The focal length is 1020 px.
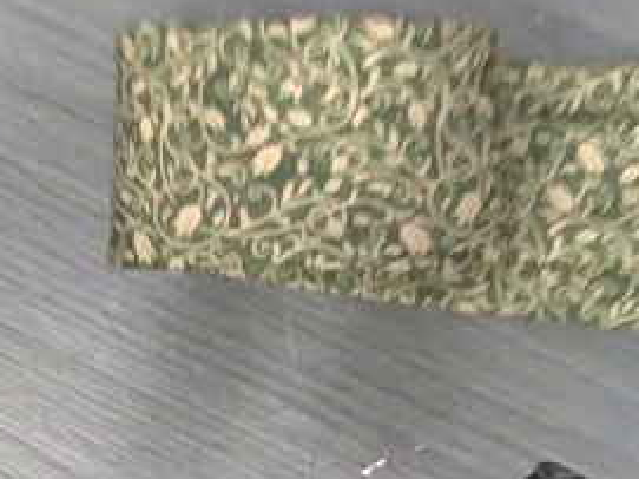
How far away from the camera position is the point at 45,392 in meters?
0.274

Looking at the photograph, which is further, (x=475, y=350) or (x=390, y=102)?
(x=475, y=350)

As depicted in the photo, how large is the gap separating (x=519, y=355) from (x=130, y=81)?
11.6 centimetres

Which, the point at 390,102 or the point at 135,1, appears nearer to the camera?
the point at 390,102

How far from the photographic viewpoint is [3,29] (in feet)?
0.909

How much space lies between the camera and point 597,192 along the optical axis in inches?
9.66

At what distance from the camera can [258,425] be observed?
266mm

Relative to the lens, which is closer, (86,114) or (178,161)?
(178,161)

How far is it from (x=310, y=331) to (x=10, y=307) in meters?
0.083

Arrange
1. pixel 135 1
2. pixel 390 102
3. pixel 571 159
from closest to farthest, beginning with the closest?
pixel 390 102 < pixel 571 159 < pixel 135 1

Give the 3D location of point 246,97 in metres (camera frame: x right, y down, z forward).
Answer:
(-0.015, -0.029, 0.214)

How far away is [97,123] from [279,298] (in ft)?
0.221

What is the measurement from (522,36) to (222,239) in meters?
0.095

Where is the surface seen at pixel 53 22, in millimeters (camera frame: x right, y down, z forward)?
(-71, -57, 275)

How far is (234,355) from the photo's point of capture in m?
0.267

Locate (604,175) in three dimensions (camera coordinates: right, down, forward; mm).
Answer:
(65, -14, 245)

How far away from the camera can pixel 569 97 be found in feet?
0.827

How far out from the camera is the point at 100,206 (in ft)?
0.895

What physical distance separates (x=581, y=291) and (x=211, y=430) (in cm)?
10.0

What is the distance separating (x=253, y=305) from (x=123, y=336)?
0.120 feet

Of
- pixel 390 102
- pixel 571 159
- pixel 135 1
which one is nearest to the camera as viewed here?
pixel 390 102

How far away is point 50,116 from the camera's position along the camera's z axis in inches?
10.81

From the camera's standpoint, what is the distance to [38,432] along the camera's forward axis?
27.4 cm
